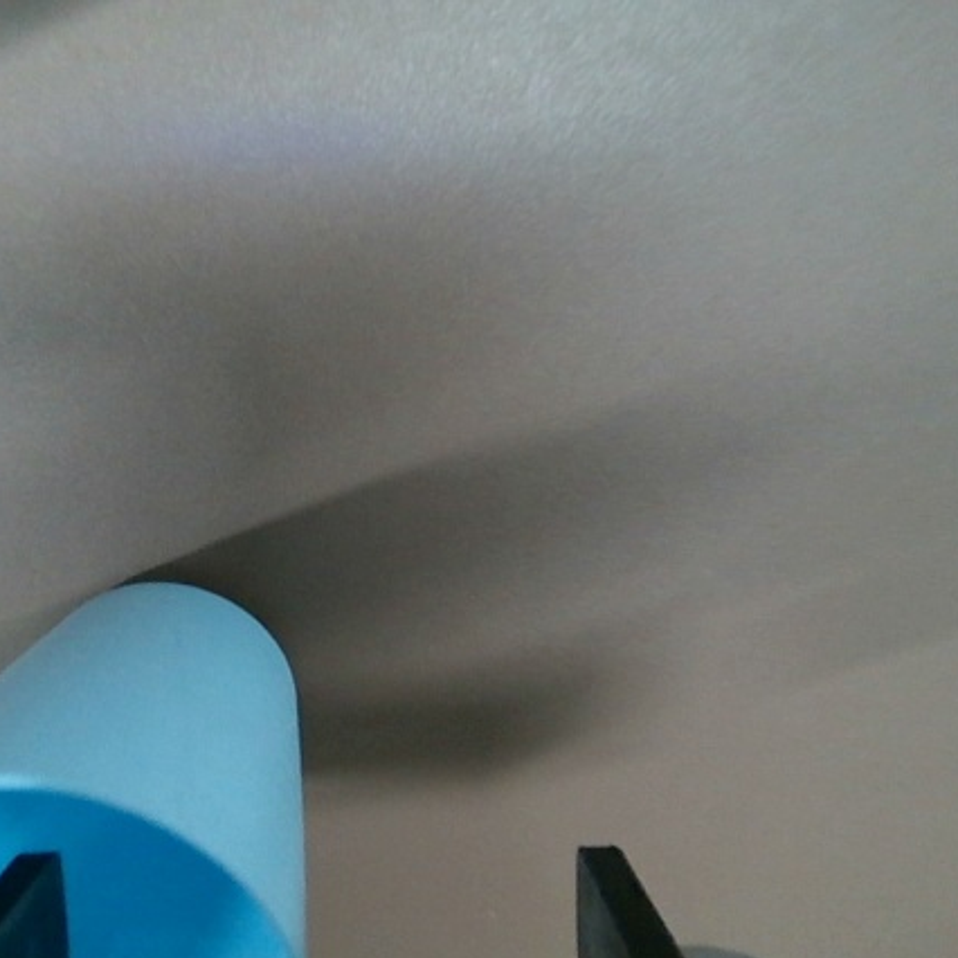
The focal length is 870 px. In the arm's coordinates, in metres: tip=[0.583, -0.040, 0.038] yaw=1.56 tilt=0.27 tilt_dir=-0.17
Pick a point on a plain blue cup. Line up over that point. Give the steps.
Plain blue cup: pixel (133, 747)
Spot straight below the gripper: (323, 860)
Gap right in the image: about -0.025 m
Gap up in the image: about 0.040 m
Image right, in the arm's axes = (cos(yaw), sin(yaw)) = (cos(1.56), sin(1.56)) = (0.011, 1.000)
Image up, in the arm's axes = (-sin(yaw), cos(yaw)) = (-1.000, 0.011)
Move = gap right * image right + gap up * image up = -0.025 * (0.011, 1.000) + 0.040 * (-1.000, 0.011) = (-0.040, -0.025) m
Goal = tip + move = (0.583, -0.040) + (-0.040, -0.025) = (0.543, -0.065) m
Distance to move = sqrt((-0.040)^2 + (-0.025)^2) = 0.047 m
Lined up already (within 0.02 m)? 0.047 >= 0.02, so no
